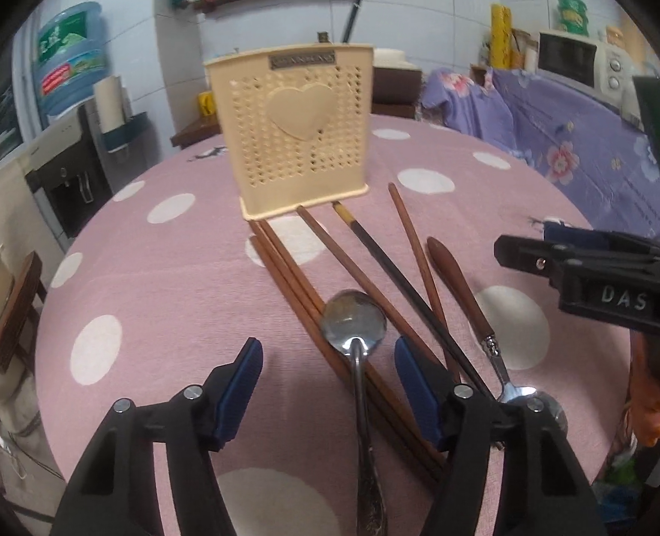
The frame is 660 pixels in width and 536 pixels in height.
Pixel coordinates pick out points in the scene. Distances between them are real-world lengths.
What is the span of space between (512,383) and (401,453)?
0.078 m

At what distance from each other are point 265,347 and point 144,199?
1.111ft

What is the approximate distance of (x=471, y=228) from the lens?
220 mm

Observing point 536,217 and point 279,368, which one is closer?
point 279,368

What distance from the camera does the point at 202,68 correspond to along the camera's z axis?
0.815 meters

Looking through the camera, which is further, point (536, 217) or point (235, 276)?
point (536, 217)

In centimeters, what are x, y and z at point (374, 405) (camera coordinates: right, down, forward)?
(2.3, 6.9, 11.9)

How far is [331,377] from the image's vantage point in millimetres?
133

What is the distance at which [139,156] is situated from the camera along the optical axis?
2.303ft

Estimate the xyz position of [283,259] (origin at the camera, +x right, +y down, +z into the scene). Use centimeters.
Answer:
(-3.5, -0.6, 19.6)

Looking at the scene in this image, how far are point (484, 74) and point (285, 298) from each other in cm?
138.4

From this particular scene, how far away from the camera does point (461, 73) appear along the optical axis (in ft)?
3.044

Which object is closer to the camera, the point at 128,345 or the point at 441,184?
the point at 128,345

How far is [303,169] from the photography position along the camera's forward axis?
0.747 ft

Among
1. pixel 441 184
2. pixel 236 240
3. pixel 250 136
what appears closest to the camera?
pixel 250 136

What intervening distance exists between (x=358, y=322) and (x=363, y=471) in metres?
0.080

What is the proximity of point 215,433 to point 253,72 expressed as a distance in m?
0.216

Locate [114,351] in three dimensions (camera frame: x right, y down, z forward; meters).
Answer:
(-0.164, 0.063, 0.142)

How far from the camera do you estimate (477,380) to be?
0.118 m

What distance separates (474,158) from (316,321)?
380 mm

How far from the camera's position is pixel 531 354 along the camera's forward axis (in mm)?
126

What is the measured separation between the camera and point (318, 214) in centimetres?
24.3

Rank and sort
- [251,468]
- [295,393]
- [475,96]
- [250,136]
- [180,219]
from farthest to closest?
1. [475,96]
2. [180,219]
3. [250,136]
4. [295,393]
5. [251,468]
